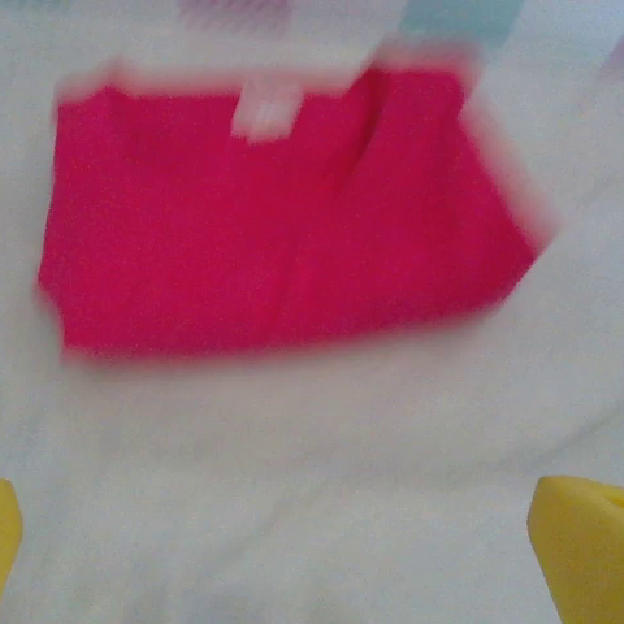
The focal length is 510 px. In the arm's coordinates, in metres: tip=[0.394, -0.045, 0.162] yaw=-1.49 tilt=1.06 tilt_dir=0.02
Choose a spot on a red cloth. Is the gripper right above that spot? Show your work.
Red cloth: pixel (196, 241)
Spot straight below the gripper: (237, 591)
Gap right in the picture ≈ -0.027 m
Gap up in the picture ≈ 0.151 m
Picture right, in the arm's axes = (cos(yaw), sin(yaw)) = (cos(-1.49), sin(-1.49)) = (0.081, -0.997)
Picture up, in the arm's axes = (-sin(yaw), cos(yaw)) = (0.997, 0.081)
Move = gap right × picture right + gap up × picture up = -0.027 × (0.081, -0.997) + 0.151 × (0.997, 0.081) = (0.148, 0.039) m
Goal = tip + move = (0.394, -0.045) + (0.148, 0.039) = (0.542, -0.006) m
Length of the move = √(0.148² + 0.039²) = 0.153 m
Lined up (within 0.02 m)? 0.153 ≥ 0.02, so no
